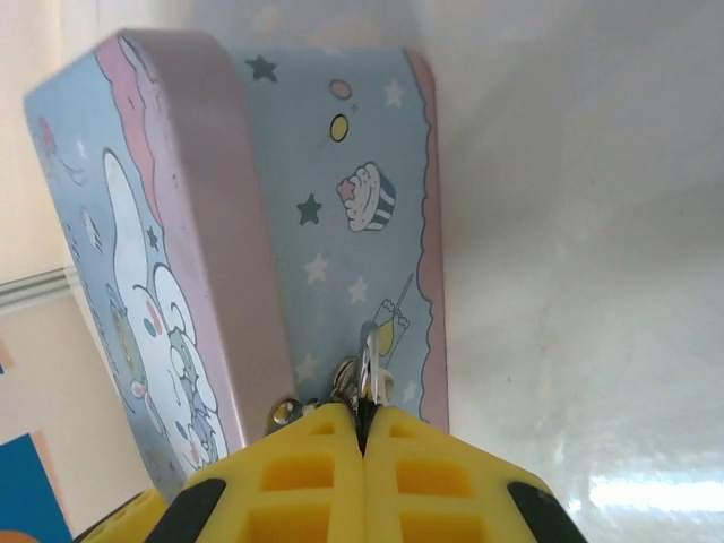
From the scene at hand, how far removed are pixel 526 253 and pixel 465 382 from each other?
0.169ft

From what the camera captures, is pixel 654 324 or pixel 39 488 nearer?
pixel 654 324

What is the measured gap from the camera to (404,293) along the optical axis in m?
0.121

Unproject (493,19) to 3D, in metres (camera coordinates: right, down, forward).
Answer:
(0.031, -0.059, 0.103)

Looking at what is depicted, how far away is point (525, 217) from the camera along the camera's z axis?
112 millimetres

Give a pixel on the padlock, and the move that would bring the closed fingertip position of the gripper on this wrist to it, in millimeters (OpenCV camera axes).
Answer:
(284,413), offset (-18, -2, 4)

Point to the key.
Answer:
[370,371]

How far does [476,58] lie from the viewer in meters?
0.109

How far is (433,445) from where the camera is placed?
2.93 inches

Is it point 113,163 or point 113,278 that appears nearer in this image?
point 113,163

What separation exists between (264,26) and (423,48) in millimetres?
77

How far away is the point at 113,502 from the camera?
0.733 meters

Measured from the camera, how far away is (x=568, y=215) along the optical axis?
104 mm

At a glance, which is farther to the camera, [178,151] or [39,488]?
[39,488]

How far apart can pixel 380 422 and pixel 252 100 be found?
0.209ft

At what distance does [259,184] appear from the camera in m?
0.085

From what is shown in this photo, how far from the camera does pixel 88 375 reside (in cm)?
78.5

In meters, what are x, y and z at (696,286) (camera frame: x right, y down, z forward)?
(0.068, 0.003, 0.090)

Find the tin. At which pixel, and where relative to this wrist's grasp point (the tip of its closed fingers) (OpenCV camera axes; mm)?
(341, 204), offset (-6, -49, 6)

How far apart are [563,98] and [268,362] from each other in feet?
0.281
